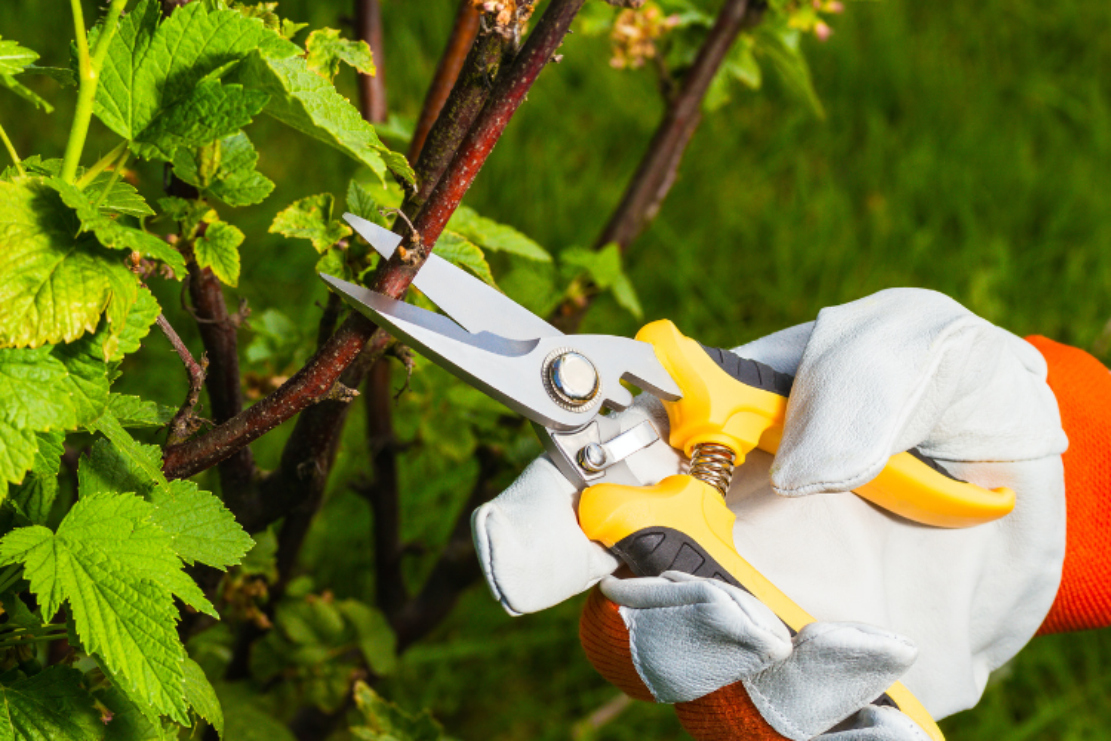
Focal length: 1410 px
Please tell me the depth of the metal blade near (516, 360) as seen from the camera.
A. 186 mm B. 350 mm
B. 350 mm

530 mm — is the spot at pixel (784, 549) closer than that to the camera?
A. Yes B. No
A. Yes

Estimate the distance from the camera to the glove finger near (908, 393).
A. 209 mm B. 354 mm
B. 354 mm

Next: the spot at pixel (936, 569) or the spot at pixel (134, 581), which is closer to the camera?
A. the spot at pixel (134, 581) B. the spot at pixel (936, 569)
A. the spot at pixel (134, 581)

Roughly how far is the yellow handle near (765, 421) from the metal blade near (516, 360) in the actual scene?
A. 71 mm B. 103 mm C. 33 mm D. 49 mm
A. 71 mm

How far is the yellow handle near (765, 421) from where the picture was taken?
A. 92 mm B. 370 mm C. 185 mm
B. 370 mm

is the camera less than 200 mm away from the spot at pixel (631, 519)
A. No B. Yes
A. No

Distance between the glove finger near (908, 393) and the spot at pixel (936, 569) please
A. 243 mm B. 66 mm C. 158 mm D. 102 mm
B. 66 mm

